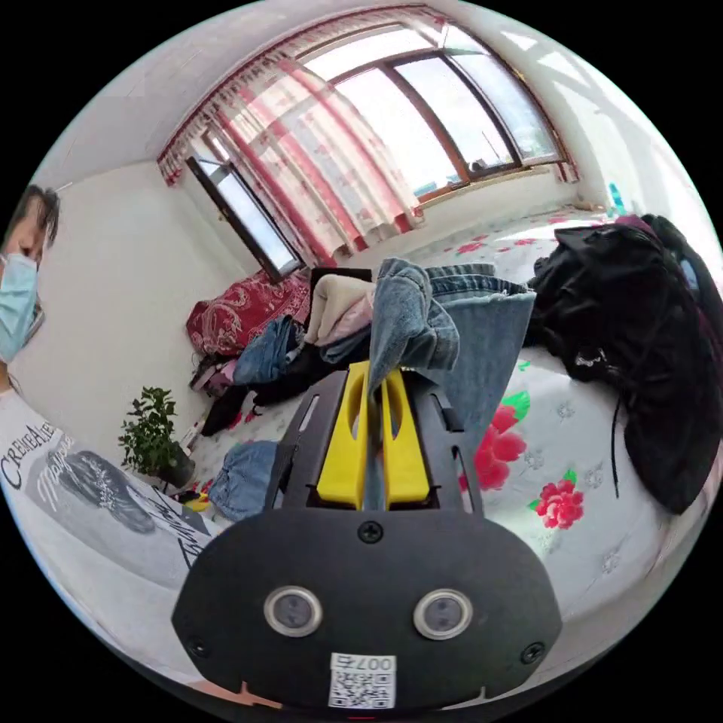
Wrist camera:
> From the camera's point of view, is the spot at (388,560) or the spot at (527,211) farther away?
spot at (527,211)
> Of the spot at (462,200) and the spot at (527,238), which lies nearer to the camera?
spot at (527,238)
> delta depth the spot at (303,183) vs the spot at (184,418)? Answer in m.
0.22
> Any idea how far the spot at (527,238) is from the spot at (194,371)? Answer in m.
2.52
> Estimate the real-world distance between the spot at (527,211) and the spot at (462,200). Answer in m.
0.63
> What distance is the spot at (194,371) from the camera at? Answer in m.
1.35
